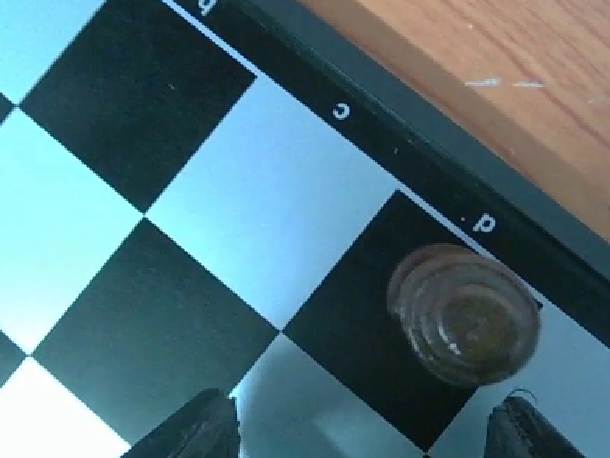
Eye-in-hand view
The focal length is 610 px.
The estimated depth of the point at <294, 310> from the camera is 10.5 centimeters.
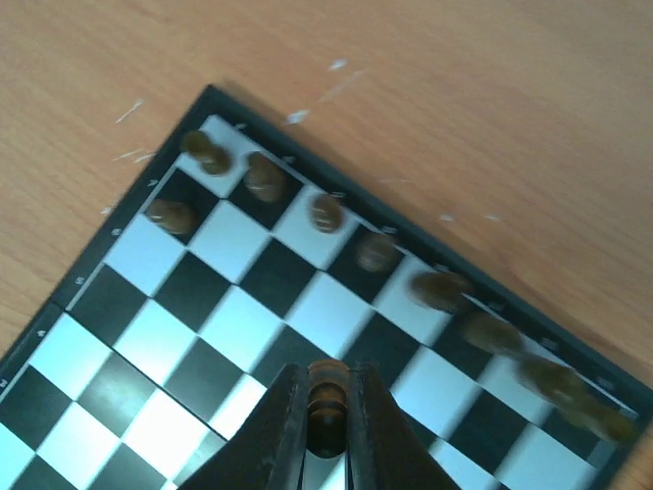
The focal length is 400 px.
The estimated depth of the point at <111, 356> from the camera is 20.2 centimeters.
